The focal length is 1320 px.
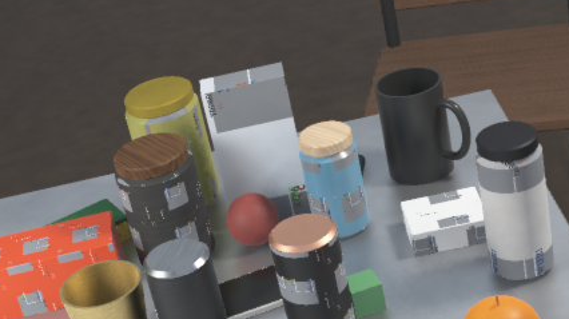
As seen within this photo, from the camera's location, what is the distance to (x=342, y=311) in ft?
4.182

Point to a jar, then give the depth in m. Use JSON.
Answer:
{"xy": [160, 192], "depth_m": 1.408}

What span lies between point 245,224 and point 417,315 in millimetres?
237

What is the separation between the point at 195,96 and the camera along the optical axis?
1546 millimetres

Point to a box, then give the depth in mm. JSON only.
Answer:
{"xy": [444, 220], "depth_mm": 1400}

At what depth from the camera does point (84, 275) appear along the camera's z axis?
1.320 meters

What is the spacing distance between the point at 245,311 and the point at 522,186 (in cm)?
30.9

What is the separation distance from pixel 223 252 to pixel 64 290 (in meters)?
0.241

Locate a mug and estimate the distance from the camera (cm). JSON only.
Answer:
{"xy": [418, 126], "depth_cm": 149.5}

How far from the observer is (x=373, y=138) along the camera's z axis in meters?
1.653

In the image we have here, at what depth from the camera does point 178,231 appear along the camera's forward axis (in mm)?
1434

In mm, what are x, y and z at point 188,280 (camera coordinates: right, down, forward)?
(-90, 115, 1239)

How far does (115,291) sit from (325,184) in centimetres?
25.7

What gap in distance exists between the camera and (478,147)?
1.276 meters

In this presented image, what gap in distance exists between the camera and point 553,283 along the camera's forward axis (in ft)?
4.315

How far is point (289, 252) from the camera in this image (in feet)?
4.049

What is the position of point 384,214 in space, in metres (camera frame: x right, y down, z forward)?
(0.111, 0.062, 1.490)
